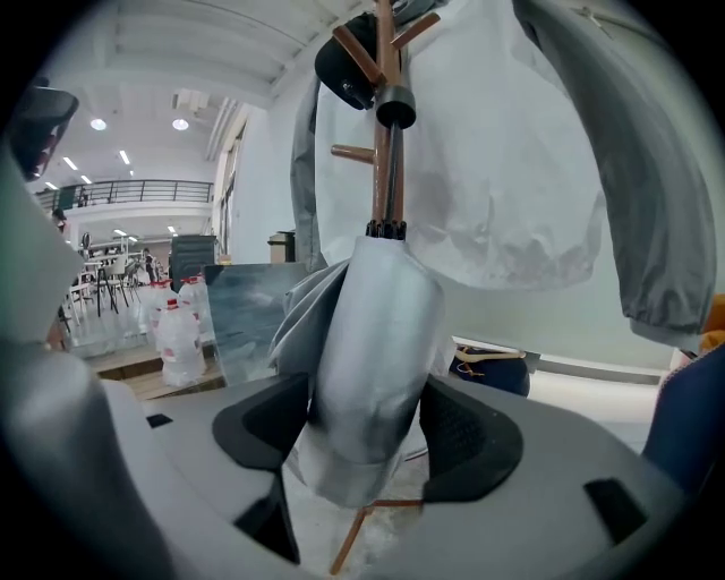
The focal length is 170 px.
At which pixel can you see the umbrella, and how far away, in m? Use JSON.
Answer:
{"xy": [373, 351], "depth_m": 0.067}

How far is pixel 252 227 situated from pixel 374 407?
2022mm

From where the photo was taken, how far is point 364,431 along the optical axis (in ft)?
0.22

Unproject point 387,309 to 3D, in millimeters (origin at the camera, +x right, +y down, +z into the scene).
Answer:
(10, 8, 67)

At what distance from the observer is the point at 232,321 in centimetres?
50.2

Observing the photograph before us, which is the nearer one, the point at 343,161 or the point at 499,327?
the point at 343,161

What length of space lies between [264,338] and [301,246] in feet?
1.48

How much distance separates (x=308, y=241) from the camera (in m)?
0.34

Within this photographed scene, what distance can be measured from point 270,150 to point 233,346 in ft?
5.65

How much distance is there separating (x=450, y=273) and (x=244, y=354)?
702 mm

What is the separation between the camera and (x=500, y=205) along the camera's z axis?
94 mm

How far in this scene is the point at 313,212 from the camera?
0.33 m

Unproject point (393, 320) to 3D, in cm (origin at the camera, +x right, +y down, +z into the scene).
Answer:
(1.2, 1.2, 6.6)

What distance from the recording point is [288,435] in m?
0.06

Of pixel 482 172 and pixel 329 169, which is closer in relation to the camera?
pixel 482 172

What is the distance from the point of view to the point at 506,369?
1.540 ft

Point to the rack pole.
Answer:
[385, 170]

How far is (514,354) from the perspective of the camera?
1.722 feet

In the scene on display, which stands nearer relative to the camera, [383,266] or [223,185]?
[383,266]
